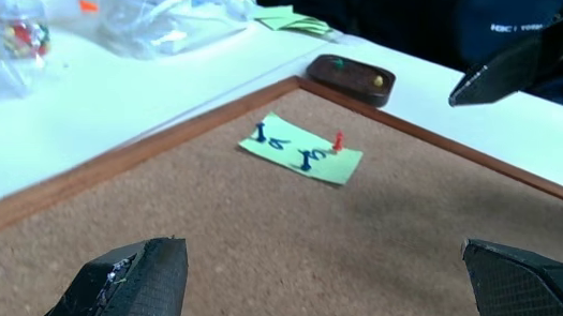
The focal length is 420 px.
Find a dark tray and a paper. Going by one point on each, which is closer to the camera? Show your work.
Dark tray: at (345, 75), depth ≈ 44.4 cm
Paper: at (285, 143), depth ≈ 30.9 cm
Comparison: 30.9 < 44.4
Closer to the camera: paper
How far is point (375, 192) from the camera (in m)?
0.280
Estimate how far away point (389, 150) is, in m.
0.332
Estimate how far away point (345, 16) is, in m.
0.726
